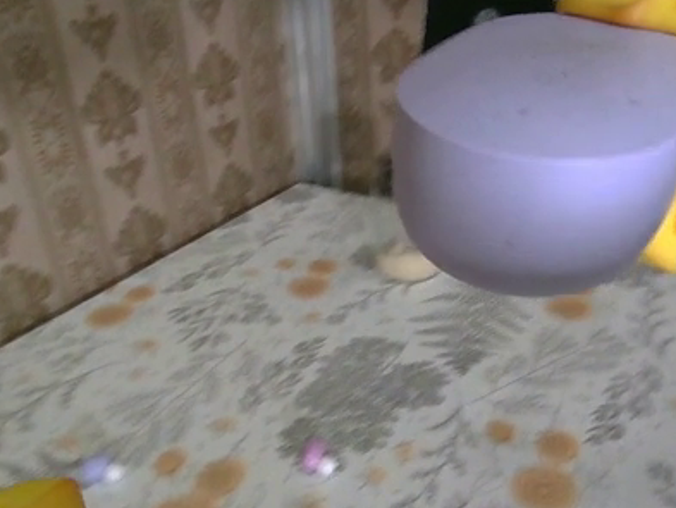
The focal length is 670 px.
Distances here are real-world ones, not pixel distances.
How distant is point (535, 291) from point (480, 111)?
0.03 meters

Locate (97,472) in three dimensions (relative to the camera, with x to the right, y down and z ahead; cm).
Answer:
(-15.2, 13.9, 43.1)

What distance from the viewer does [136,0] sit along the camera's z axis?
0.64m

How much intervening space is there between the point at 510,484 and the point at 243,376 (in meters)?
0.22

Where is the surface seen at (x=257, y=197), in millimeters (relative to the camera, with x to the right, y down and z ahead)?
(-100, -71, 850)

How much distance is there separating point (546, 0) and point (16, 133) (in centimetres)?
50.4

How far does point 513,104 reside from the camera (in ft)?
0.27

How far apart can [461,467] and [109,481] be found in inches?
8.88

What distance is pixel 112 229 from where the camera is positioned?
675 mm

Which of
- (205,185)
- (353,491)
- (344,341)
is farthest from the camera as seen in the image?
(205,185)

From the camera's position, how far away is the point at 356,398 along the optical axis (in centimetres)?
49.1

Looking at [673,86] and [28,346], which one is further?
[28,346]

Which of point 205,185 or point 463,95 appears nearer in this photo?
point 463,95

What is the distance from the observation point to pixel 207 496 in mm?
418

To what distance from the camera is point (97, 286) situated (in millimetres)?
672

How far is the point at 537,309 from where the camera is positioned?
0.58m

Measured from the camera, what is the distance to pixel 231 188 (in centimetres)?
80.6

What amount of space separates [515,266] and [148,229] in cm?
66.5

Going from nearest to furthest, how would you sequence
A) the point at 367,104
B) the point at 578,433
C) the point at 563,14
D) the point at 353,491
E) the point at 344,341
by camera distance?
the point at 563,14, the point at 353,491, the point at 578,433, the point at 344,341, the point at 367,104

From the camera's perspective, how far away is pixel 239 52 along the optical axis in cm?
77.0

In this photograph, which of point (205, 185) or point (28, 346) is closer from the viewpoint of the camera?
point (28, 346)

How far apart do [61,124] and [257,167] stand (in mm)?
274

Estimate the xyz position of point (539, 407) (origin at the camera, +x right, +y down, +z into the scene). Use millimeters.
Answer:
(144, 109, 469)
